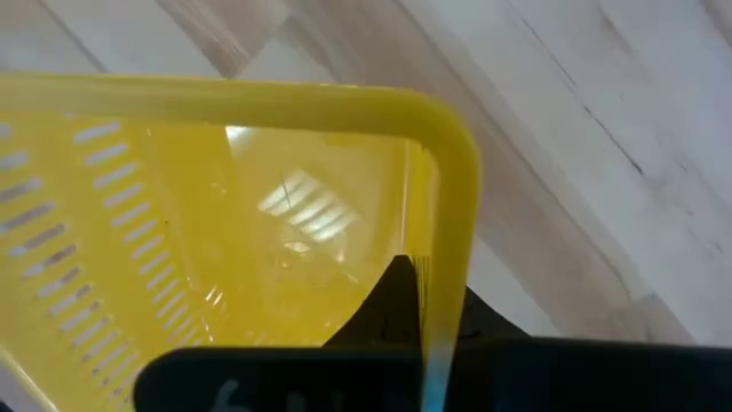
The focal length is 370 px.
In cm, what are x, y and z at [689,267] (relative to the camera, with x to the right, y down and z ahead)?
(13.7, 2.6, 15.7)

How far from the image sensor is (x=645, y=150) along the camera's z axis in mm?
146

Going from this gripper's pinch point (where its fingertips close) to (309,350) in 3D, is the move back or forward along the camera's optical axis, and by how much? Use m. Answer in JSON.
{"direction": "back", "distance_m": 0.074}

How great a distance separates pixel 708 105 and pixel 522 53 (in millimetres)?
71

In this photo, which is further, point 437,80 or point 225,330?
point 225,330

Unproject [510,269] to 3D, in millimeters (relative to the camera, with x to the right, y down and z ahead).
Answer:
(66, 29, 174)

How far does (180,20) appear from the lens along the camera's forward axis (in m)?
0.168

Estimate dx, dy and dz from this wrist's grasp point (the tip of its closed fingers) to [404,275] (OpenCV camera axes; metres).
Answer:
(-0.002, -0.002, -0.021)

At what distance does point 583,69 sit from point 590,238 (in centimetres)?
7.2

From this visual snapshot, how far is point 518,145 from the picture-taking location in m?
0.155

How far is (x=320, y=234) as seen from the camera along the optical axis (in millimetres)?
186

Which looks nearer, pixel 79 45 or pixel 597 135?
pixel 597 135

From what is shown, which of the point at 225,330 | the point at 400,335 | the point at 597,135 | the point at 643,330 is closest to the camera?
the point at 400,335

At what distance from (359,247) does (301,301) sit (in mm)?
47

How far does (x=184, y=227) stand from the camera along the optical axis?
196 mm

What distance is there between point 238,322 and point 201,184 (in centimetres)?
8.2

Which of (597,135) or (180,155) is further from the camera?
(180,155)

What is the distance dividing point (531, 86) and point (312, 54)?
0.303ft

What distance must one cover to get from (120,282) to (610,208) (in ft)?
0.731

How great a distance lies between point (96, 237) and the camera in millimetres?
161

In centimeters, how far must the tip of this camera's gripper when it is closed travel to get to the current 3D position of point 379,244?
7.2

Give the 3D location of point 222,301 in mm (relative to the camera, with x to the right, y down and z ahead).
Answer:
(-84, 53, 209)

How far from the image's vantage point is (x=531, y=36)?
141mm

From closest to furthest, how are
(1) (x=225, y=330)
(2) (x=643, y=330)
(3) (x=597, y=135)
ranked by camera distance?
(3) (x=597, y=135), (2) (x=643, y=330), (1) (x=225, y=330)

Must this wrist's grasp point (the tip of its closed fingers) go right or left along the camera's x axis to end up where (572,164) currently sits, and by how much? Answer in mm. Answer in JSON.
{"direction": "right", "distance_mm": 74}

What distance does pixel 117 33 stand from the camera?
0.176 metres

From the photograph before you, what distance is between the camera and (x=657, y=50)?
0.442ft
